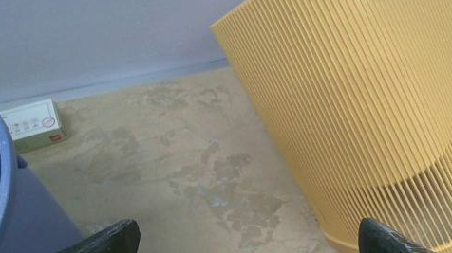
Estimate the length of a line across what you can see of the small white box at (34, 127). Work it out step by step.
Actual size ≈ 6.4 cm
Opposite edges: (27, 104), (40, 147)
Size in pixels = sqrt((40 - 27)^2 + (147 - 104)^2) = 45 px
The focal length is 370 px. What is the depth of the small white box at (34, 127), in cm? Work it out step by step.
Depth = focal length * actual size / size in pixels = 370 * 6.4 / 45 = 52.6 cm
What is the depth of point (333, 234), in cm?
43.2
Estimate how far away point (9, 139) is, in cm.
24.0
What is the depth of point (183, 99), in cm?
60.2
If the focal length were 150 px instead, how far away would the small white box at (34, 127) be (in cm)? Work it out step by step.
Depth = focal length * actual size / size in pixels = 150 * 6.4 / 45 = 21.3 cm
